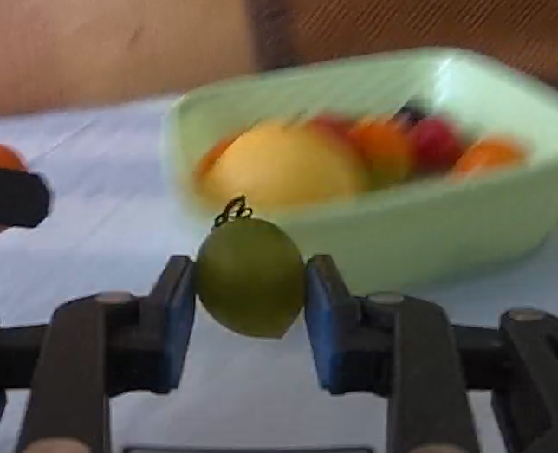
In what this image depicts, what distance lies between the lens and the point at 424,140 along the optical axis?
1.068 feet

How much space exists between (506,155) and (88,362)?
25.0cm

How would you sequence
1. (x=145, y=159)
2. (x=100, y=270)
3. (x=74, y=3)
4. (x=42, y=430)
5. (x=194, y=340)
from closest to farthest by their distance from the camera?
(x=42, y=430)
(x=194, y=340)
(x=100, y=270)
(x=145, y=159)
(x=74, y=3)

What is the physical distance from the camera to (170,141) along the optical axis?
290 mm

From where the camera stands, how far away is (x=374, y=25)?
47.9 cm

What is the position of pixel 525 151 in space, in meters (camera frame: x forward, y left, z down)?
(0.289, -0.117, -0.032)

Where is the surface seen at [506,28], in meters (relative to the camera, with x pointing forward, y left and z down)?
(0.465, -0.179, -0.149)

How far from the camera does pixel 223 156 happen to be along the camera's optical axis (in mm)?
268

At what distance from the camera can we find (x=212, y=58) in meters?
0.522

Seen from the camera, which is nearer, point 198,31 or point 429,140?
point 429,140

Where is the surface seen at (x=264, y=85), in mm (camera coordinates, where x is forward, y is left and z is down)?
(363, 8, -80)

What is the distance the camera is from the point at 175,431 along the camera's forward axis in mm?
207

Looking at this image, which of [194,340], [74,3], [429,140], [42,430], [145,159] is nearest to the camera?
[42,430]

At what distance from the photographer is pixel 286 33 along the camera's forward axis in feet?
1.615

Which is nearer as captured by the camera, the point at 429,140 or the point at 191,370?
the point at 191,370

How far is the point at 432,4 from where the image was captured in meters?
0.463

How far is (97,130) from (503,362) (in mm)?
456

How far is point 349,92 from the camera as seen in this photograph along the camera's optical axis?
371 millimetres

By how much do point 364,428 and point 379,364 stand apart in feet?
0.376

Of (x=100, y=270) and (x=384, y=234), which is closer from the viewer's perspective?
(x=384, y=234)

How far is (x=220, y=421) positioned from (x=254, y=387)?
0.019 metres

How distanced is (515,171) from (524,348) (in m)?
0.154

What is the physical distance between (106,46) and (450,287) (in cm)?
39.1
